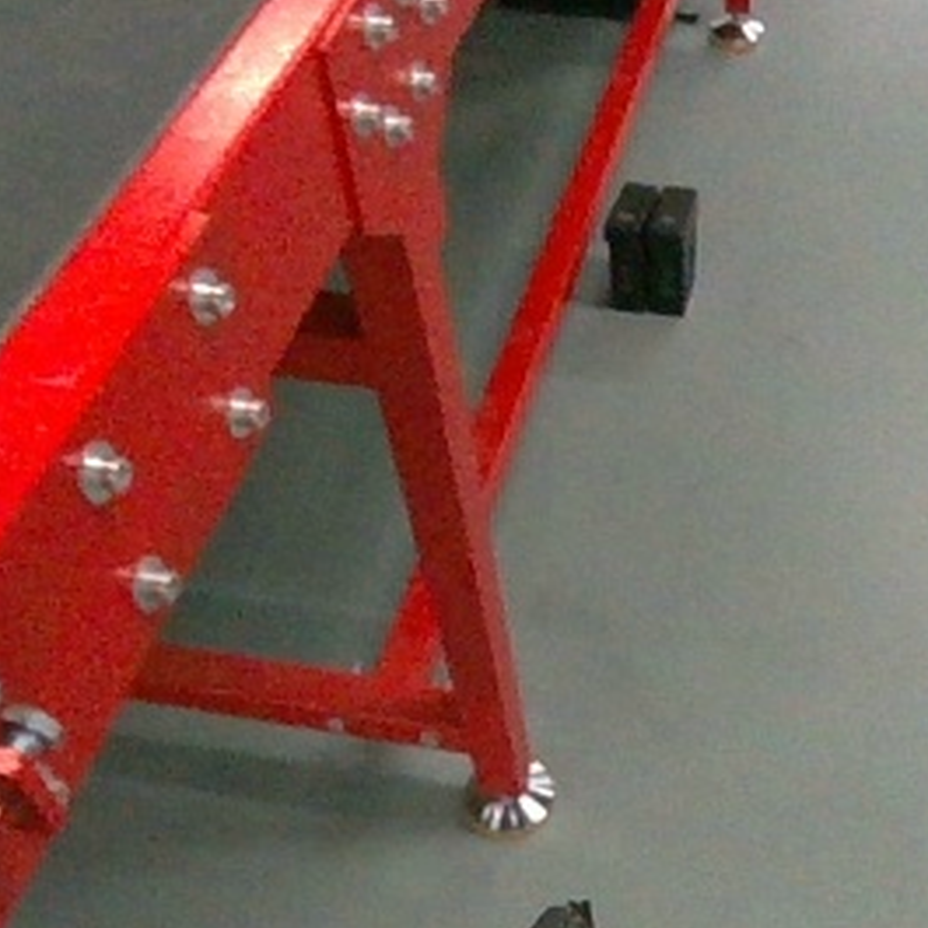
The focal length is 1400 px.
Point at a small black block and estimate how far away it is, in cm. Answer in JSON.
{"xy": [663, 243], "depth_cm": 163.0}
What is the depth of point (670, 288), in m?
1.683
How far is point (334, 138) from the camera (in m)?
0.607
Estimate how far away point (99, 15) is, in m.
0.590
